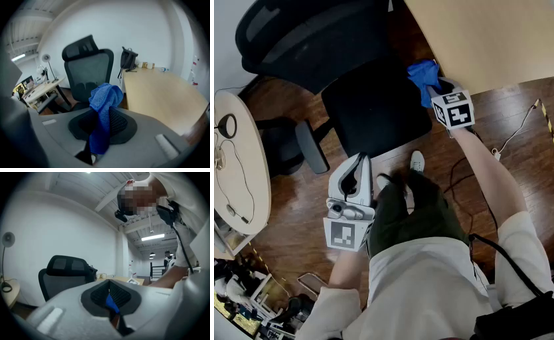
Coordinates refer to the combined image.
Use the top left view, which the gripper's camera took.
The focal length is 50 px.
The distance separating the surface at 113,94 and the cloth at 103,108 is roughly 3.9 cm.
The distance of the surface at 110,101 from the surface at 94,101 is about 3.4 cm.
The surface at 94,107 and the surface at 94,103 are 0.7 cm apart.
